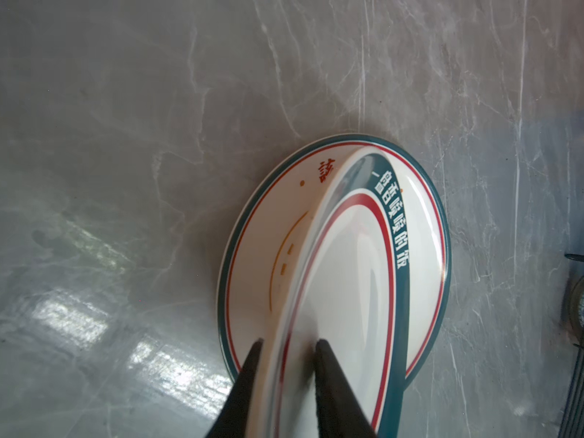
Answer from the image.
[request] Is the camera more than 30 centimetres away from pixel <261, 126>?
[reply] no
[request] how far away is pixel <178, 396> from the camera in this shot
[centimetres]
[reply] 13.7
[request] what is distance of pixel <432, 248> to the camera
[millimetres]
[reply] 194
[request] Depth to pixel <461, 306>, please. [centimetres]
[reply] 24.0
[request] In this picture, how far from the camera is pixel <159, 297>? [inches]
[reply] 5.1
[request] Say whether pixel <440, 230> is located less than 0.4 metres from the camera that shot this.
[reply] yes
